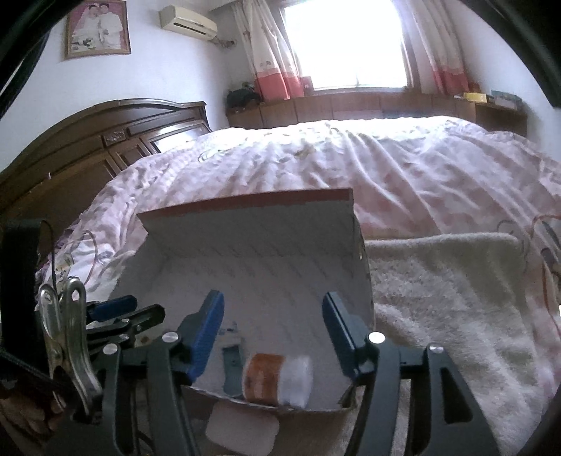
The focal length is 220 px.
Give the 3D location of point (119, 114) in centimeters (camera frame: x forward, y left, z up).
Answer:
(90.3, 93.6, 76.9)

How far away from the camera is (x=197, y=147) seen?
0.884 meters

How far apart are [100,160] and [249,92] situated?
6.166 feet

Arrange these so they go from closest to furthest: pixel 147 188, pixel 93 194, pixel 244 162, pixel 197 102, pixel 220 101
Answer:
pixel 244 162 → pixel 147 188 → pixel 93 194 → pixel 197 102 → pixel 220 101

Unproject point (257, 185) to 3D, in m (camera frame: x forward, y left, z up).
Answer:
(0.388, 0.026, 0.100)

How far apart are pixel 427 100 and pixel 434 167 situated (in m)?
2.217

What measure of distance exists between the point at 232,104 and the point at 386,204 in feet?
8.030

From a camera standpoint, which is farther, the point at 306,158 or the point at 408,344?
the point at 306,158

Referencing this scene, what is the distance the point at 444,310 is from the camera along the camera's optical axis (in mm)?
144

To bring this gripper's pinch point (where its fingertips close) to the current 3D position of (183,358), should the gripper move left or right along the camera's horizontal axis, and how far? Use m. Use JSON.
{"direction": "left", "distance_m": 0.035}

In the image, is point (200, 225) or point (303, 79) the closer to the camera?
point (200, 225)

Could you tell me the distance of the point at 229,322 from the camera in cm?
20.5

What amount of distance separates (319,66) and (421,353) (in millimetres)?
2922

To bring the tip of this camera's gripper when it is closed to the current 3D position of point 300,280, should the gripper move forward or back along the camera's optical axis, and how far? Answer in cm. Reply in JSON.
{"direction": "forward", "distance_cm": 9.2}

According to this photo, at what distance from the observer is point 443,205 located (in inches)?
8.84

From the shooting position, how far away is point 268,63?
1805mm

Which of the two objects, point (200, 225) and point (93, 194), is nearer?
point (200, 225)

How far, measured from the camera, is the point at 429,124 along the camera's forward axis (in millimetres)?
791

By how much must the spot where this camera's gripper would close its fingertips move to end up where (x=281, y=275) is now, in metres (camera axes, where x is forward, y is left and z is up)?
(0.104, -0.010, -0.002)

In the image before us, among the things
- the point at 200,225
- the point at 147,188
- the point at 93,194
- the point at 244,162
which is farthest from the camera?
the point at 93,194

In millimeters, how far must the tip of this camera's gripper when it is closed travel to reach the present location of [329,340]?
78

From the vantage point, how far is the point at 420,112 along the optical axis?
1539mm

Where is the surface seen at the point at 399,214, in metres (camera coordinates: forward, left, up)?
(0.253, -0.173, 0.035)

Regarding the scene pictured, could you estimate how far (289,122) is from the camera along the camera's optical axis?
80.71 inches

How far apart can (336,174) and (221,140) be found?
0.842 m

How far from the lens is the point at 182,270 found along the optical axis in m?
0.284

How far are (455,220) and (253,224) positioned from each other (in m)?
0.258
